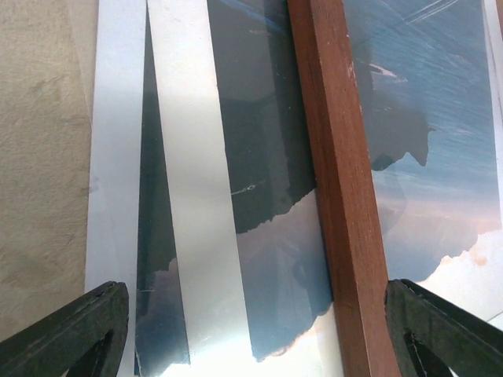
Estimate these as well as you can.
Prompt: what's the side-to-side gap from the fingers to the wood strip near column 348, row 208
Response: 4.1 cm right.

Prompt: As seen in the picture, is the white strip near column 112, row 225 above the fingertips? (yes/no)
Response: Yes.

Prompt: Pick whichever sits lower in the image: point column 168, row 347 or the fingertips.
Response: Point column 168, row 347.

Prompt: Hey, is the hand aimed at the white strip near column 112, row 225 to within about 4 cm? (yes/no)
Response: No.

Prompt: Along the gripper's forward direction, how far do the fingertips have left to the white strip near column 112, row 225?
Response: 1.5 cm.

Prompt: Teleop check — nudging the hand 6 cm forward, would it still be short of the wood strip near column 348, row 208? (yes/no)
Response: No.

